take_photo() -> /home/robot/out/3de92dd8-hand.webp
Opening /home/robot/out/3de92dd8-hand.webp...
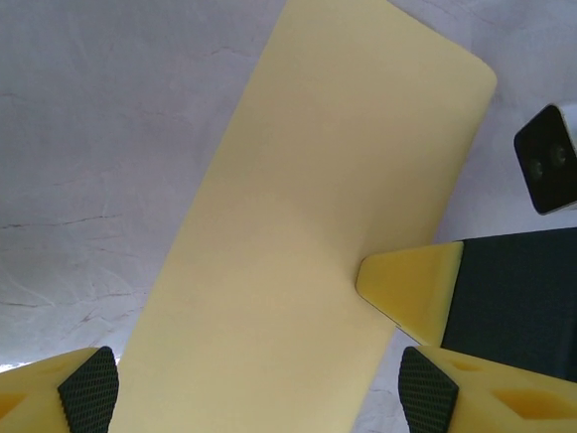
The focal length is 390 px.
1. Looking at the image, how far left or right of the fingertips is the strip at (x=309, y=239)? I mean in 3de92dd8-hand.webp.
Right by 2.3 cm.
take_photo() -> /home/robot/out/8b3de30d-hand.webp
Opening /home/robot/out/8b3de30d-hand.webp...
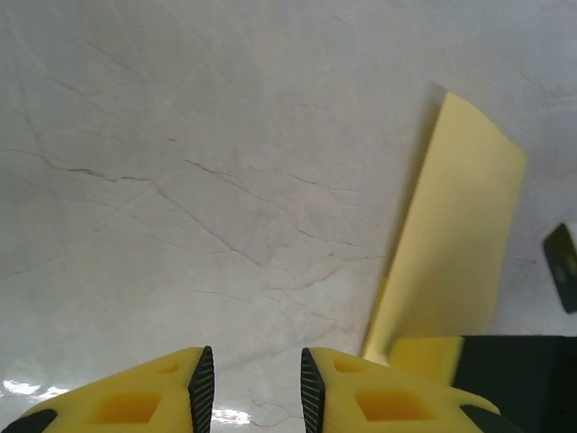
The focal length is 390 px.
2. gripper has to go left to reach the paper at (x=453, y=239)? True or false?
False.
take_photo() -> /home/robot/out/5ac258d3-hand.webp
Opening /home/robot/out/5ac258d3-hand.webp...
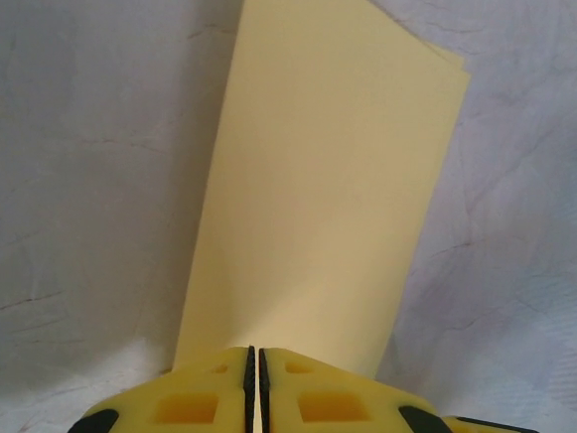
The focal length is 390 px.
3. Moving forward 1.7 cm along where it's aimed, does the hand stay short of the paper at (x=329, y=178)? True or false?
True.
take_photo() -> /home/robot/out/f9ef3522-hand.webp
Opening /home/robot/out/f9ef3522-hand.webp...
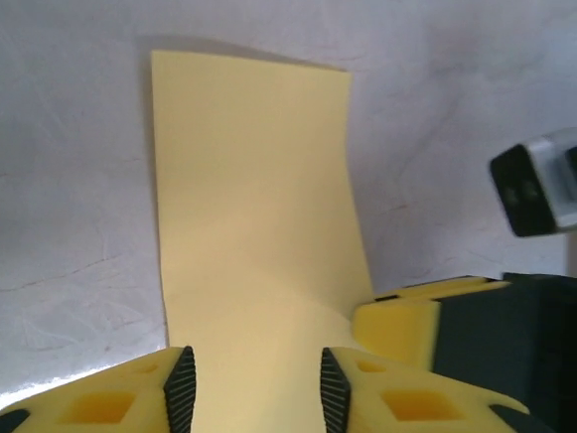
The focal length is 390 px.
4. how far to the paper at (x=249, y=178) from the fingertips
8.8 cm.
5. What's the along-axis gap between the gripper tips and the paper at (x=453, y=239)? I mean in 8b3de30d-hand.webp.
12.9 cm.
